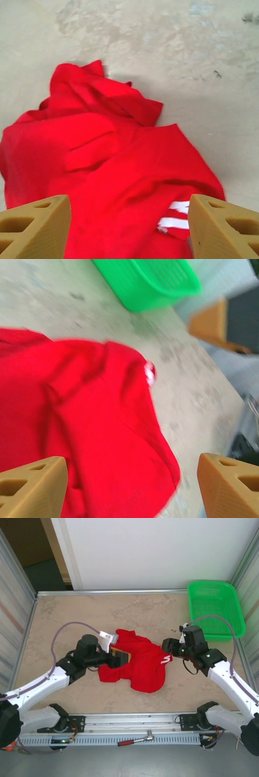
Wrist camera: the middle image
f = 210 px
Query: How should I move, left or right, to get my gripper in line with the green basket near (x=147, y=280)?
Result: right
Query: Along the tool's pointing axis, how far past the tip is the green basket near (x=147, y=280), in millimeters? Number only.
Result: 368
